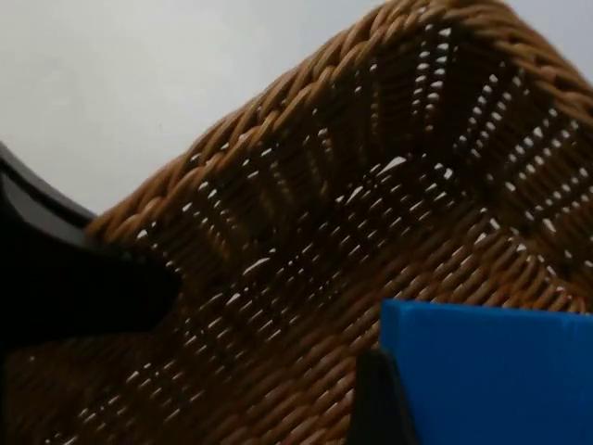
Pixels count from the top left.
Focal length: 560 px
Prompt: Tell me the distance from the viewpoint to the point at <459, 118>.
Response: approx. 26.6 cm

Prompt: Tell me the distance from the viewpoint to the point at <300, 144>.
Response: approx. 22.6 cm

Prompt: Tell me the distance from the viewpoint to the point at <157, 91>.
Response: approx. 42.7 cm

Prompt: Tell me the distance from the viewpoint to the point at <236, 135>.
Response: approx. 20.2 cm

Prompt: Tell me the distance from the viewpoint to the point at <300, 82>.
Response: approx. 20.5 cm

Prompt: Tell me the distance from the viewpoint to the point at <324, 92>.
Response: approx. 21.0 cm

